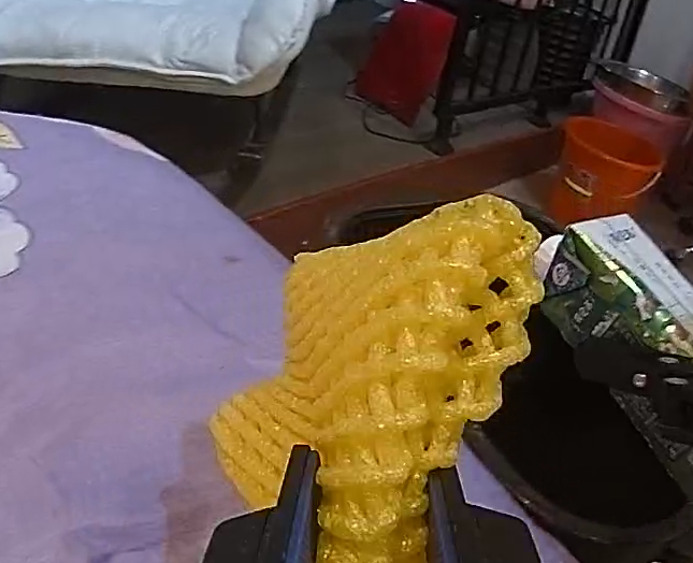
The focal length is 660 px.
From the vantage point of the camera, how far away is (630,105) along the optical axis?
5.843ft

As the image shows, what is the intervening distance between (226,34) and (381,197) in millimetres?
570

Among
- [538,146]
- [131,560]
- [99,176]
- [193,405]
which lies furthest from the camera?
[538,146]

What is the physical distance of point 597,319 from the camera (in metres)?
0.258

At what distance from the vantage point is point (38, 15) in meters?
1.081

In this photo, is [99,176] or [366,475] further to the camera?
[99,176]

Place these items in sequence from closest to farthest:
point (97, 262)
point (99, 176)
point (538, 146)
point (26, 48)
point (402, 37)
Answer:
point (97, 262) < point (99, 176) < point (26, 48) < point (402, 37) < point (538, 146)

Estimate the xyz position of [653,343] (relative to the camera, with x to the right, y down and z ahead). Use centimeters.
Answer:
(12.0, 2.4, 23.8)

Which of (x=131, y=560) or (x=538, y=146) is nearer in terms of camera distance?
(x=131, y=560)

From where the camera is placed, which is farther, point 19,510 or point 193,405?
point 193,405

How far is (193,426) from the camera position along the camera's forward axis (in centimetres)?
23.4

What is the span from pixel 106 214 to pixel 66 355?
10.2 centimetres

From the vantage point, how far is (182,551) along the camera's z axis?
0.608ft

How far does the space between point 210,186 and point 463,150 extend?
2.323 feet

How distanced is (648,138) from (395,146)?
2.602ft

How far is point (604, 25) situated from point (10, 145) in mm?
2066

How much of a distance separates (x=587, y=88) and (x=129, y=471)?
2155 millimetres

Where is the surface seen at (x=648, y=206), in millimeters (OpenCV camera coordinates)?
(972, -245, 1970)

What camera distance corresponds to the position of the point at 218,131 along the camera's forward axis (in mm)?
1463

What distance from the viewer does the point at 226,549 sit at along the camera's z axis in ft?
0.285

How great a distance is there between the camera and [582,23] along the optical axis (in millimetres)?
1847

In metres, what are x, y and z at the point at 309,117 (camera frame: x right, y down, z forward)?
(-0.097, -0.430, 1.700)

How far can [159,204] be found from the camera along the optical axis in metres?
0.350
